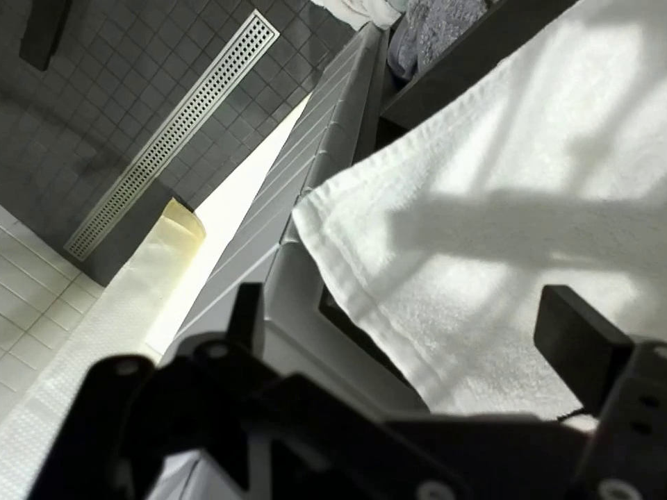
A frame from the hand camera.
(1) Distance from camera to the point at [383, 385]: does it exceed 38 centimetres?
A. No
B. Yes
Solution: A.
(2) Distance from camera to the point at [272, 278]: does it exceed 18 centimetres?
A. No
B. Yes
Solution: B.
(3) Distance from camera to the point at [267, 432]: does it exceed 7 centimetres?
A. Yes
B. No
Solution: A.
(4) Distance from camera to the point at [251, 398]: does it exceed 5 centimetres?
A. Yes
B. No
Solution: A.
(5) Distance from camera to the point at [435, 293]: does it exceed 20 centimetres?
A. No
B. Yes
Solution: B.
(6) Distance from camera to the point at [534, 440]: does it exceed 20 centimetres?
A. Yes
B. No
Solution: B.
